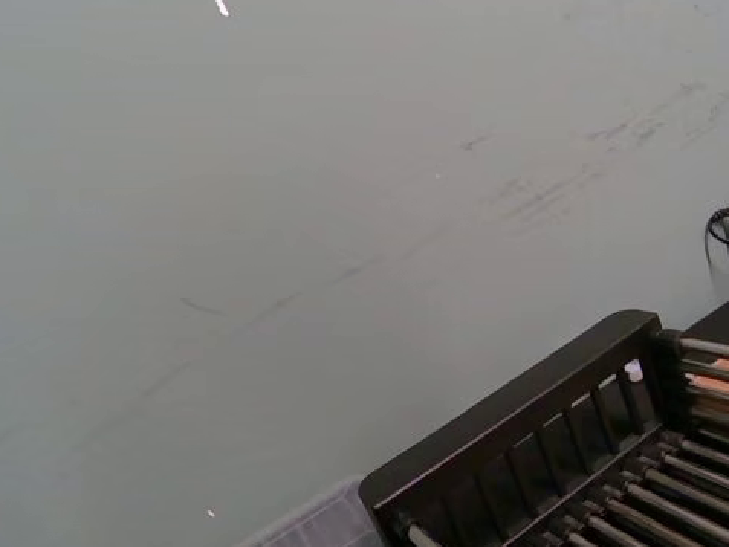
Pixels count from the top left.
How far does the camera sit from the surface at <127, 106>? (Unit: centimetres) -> 37.0 cm
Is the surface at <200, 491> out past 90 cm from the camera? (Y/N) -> N
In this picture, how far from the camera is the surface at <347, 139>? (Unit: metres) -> 0.419 m
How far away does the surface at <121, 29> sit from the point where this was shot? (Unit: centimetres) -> 35.2 cm
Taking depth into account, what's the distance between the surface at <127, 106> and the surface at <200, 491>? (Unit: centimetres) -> 28.9 cm
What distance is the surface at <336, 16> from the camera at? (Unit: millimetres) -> 384 mm
